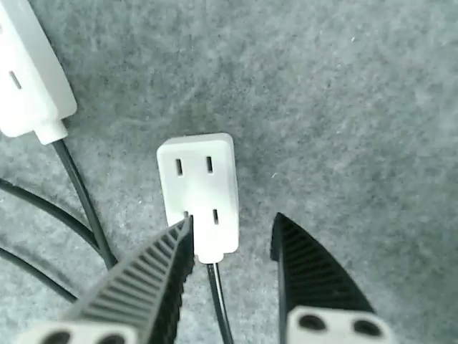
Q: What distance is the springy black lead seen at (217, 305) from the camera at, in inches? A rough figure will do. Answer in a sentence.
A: The springy black lead seen at (217, 305) lies at roughly 7in from the camera.
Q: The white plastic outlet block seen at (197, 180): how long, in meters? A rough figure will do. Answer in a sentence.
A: Lengthwise, the white plastic outlet block seen at (197, 180) comes in at around 0.06m.
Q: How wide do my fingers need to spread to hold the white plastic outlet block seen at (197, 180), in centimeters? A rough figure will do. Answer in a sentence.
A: The breadth of the white plastic outlet block seen at (197, 180) is about 3cm.
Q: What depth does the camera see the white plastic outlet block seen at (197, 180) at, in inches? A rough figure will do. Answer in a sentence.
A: The z-distance from the camera to the white plastic outlet block seen at (197, 180) is 6in.
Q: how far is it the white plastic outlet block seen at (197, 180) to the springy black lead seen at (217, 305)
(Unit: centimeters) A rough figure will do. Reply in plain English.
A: Straight-line distance, the white plastic outlet block seen at (197, 180) to the springy black lead seen at (217, 305): 8cm.
